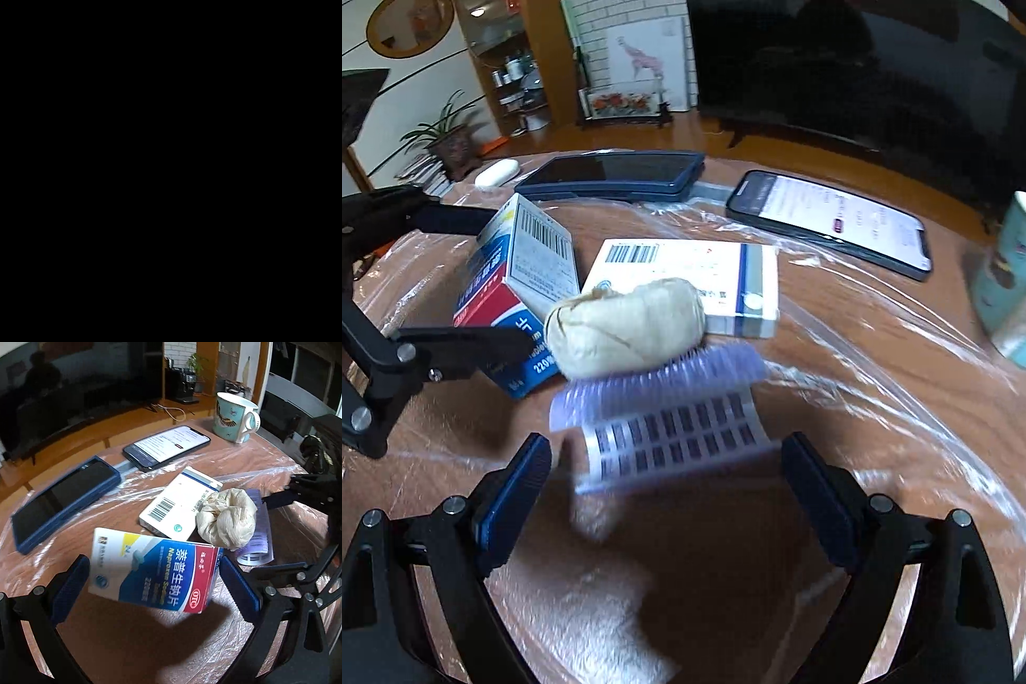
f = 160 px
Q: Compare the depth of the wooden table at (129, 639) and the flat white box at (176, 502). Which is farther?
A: flat white box
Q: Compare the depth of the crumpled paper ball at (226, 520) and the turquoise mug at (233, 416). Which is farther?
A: turquoise mug
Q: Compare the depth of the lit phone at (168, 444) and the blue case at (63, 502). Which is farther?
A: lit phone
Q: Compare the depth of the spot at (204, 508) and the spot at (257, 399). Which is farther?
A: spot at (257, 399)
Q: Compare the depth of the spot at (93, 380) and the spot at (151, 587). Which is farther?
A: spot at (93, 380)
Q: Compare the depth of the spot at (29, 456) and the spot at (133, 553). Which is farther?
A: spot at (29, 456)
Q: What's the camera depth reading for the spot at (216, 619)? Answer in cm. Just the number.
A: 11.9
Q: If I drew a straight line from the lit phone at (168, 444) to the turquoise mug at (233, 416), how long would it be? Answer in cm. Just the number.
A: 13.5
